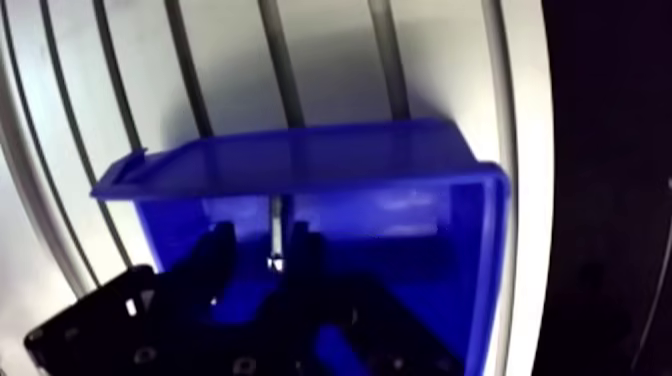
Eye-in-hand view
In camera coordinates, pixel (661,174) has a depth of 95 centimeters.
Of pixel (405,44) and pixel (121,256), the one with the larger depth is pixel (121,256).
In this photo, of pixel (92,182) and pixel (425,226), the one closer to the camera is pixel (425,226).
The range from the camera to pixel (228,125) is 19 centimeters.
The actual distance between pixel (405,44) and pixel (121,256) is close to 23 centimeters.
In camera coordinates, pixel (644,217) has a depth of 103 centimeters.
